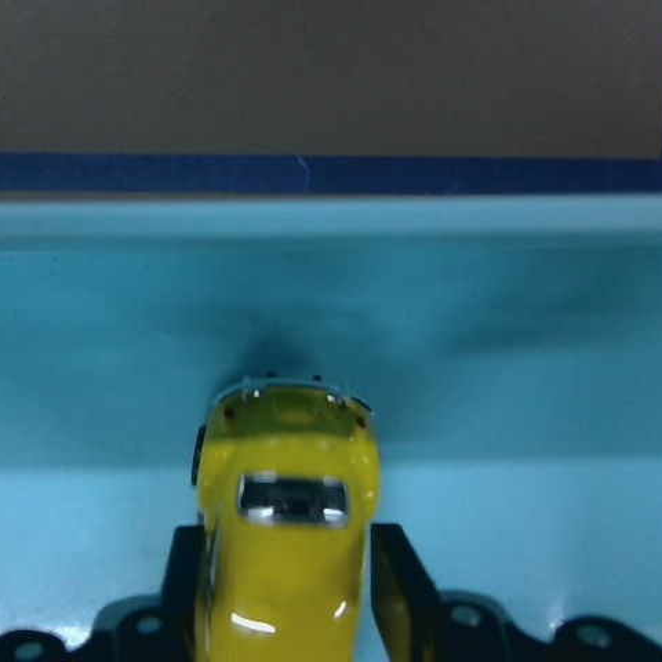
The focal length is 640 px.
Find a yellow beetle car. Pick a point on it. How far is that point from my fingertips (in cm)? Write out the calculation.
Where the fingertips would meet: pixel (288, 566), depth ≈ 16.0 cm
Yellow beetle car: pixel (284, 472), depth ≈ 14.8 cm
Ahead = object depth - fingertip depth = 14.8 - 16.0 = -1.2 cm
Right of the fingertips ≈ -0.2 cm
Down from the fingertips ≈ -2.6 cm
Total distance = sqrt(ahead^2 + right^2 + down^2) = sqrt((-1.2)^2 + (-0.2)^2 + (-2.6)^2) = 2.9 cm
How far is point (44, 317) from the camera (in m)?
0.172
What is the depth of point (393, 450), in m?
0.183
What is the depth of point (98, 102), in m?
0.168
